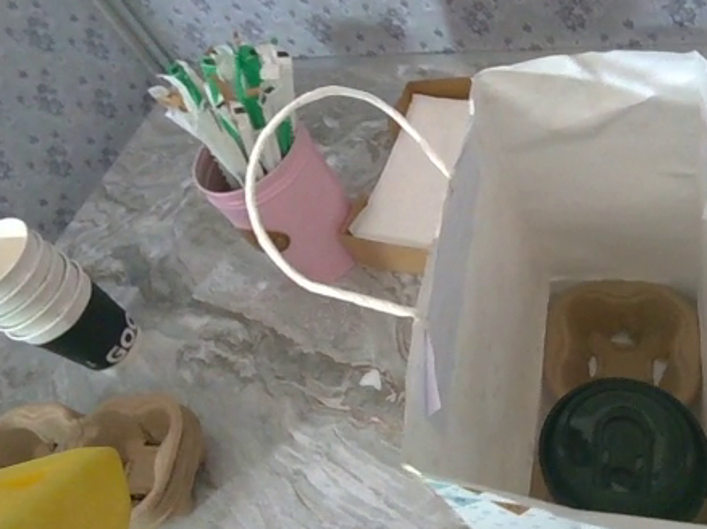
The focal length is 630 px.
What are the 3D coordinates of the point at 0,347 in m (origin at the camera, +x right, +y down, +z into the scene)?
(-0.417, 0.098, 0.794)

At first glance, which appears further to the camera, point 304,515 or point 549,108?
point 304,515

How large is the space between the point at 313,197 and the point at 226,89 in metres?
0.125

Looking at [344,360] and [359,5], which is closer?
[344,360]

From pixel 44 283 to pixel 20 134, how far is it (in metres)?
0.388

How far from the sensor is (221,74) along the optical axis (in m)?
0.519

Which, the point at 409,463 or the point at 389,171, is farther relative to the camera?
the point at 389,171

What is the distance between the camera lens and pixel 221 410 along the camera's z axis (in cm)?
61.2

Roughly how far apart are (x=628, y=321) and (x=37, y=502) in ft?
1.521

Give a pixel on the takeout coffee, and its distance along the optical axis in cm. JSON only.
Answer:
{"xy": [625, 447], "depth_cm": 32.0}

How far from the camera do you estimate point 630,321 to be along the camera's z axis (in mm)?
469

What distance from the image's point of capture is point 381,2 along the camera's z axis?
77.2cm

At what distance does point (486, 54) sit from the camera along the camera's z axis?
2.489ft

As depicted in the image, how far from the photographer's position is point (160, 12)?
37.79 inches

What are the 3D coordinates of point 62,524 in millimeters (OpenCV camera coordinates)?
(-36, 33, 84)

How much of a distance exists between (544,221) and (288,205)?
9.07 inches

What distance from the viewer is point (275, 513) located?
1.749 feet

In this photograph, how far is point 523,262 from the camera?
0.424 metres

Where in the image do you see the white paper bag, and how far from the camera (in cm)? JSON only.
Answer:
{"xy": [591, 154], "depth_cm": 35.3}

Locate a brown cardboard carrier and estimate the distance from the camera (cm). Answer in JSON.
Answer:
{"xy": [625, 331], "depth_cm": 48.0}
